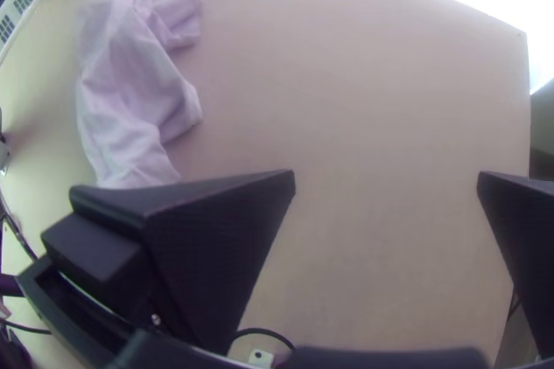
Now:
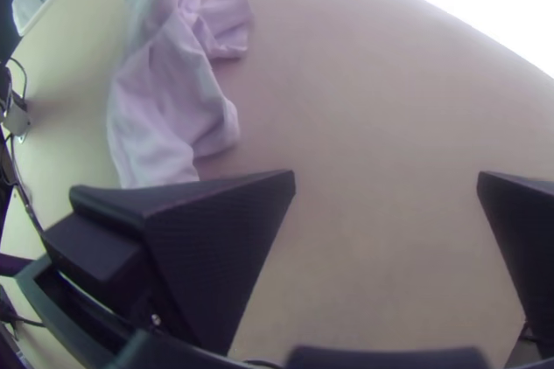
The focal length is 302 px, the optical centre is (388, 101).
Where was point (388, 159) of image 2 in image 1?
[344, 112]
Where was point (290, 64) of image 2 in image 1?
[241, 41]
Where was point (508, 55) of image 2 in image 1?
[450, 6]
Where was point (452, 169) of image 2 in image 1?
[409, 113]
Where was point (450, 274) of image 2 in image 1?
[426, 216]
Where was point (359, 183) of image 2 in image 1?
[319, 138]
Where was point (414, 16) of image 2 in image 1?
out of view
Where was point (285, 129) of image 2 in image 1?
[243, 100]
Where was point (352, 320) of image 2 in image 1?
[336, 278]
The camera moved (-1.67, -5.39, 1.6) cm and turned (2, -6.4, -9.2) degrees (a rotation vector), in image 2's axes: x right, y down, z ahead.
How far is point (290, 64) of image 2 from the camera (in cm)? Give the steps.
Match in image 1: (241, 41)
Lens distortion: too large to triangulate
Depth ~ 42.5 cm
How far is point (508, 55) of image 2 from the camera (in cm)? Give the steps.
Match in image 1: (450, 6)
Lens distortion: too large to triangulate
Depth ~ 53.9 cm
